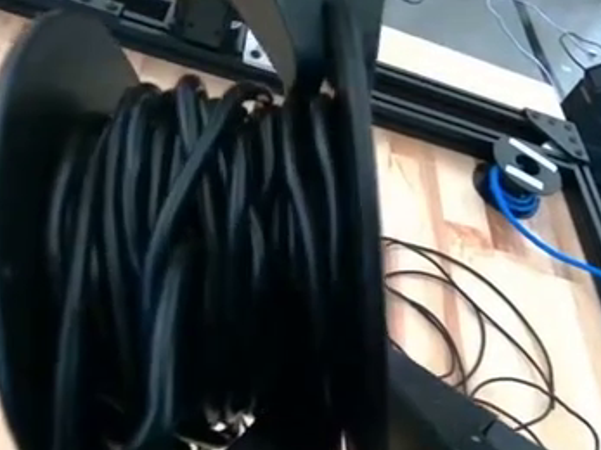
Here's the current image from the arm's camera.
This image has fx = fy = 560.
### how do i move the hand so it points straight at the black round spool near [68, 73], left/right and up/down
0.050 meters left, then 0.056 meters up

